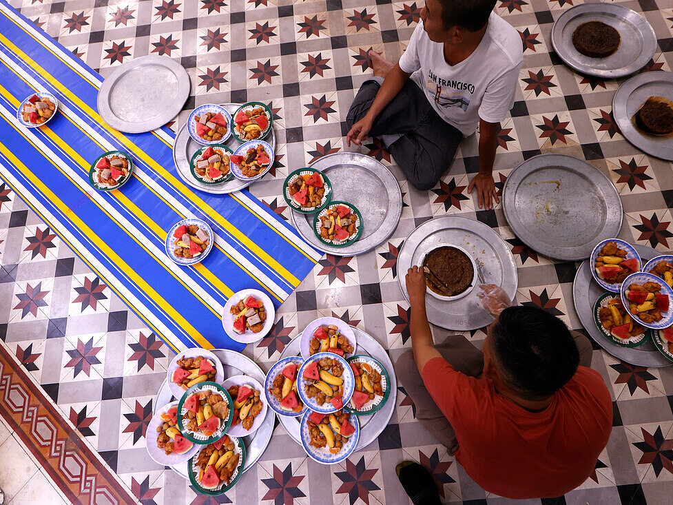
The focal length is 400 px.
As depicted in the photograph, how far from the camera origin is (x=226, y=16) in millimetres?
3775

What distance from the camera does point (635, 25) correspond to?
132 inches

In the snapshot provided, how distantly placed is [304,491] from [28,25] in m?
4.83

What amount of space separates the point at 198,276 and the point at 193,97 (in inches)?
63.9

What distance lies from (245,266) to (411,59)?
179 cm

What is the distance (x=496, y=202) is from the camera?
2.99m

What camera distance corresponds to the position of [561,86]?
10.9 feet

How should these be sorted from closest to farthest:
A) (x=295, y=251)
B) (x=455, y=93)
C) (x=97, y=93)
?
1. (x=455, y=93)
2. (x=295, y=251)
3. (x=97, y=93)

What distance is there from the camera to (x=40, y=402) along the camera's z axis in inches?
110

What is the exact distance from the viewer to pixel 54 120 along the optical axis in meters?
3.45

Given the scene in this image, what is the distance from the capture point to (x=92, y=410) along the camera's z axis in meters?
2.75

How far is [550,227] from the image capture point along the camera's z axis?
9.47 feet

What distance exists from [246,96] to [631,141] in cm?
304

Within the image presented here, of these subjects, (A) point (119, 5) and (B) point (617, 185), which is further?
(A) point (119, 5)

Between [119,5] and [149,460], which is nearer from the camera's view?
[149,460]

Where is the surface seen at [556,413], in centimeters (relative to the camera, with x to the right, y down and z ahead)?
(93, 68, 175)

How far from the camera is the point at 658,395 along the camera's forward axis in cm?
259

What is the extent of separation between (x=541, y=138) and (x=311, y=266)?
203 cm

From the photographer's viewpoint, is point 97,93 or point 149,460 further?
point 97,93

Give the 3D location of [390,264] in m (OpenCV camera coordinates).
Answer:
(0.39, 0.08, 2.94)

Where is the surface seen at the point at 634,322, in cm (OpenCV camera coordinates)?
(187, 44, 261)

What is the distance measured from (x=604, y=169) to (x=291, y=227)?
2371mm

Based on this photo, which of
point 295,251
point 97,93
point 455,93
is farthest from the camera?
point 97,93
